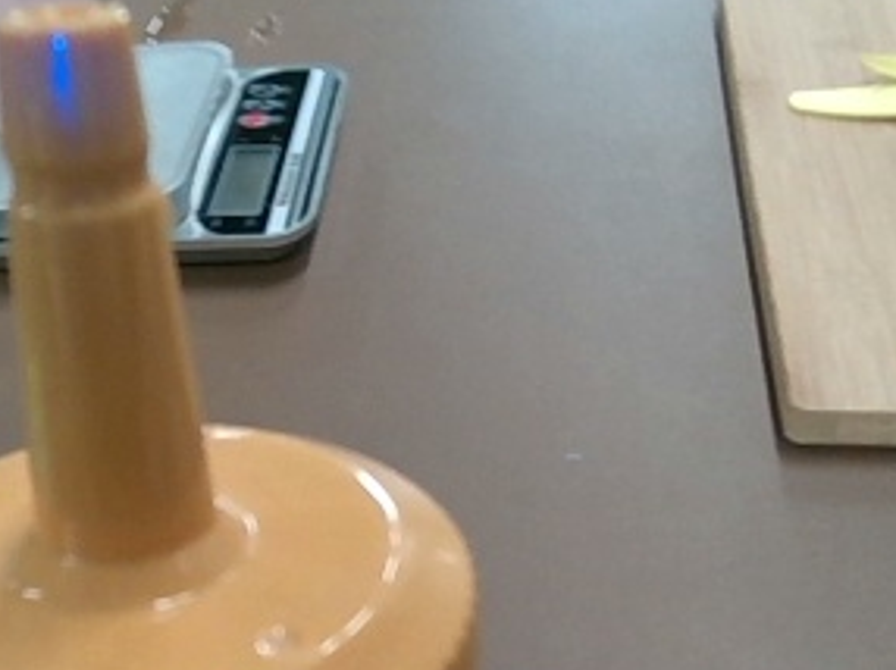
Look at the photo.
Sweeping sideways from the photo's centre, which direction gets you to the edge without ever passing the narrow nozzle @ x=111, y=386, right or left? Right
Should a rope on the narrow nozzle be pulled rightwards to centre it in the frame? Yes
